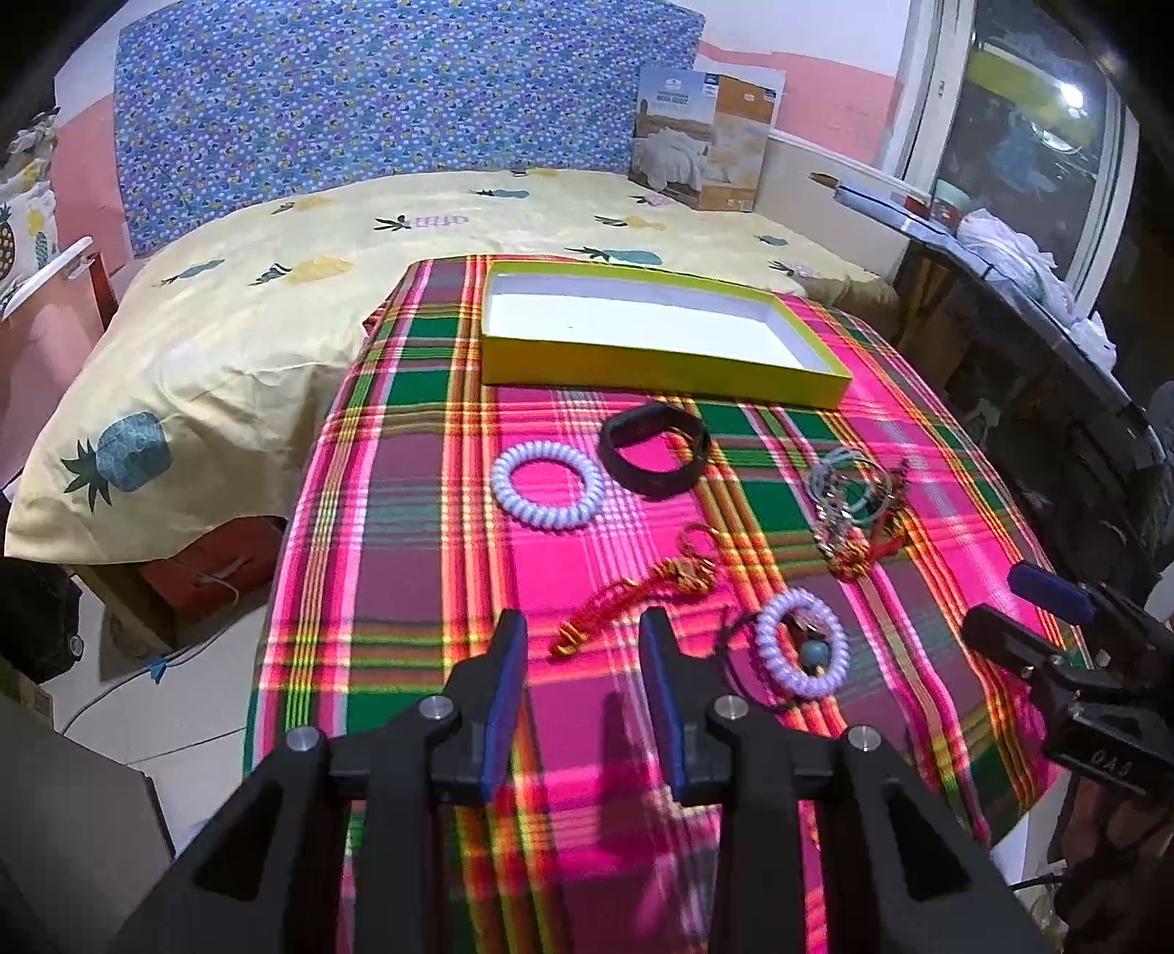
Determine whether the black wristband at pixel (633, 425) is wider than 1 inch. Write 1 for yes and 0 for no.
1
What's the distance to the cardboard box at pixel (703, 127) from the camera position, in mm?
~1013 millimeters.
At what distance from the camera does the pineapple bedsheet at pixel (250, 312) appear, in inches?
~17.2 inches.
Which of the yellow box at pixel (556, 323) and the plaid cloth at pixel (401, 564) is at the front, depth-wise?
The plaid cloth.
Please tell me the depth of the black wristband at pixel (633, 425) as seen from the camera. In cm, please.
~24.6 centimeters.
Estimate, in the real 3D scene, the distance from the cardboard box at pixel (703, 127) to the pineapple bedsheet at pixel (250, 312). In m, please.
~1.371 meters.
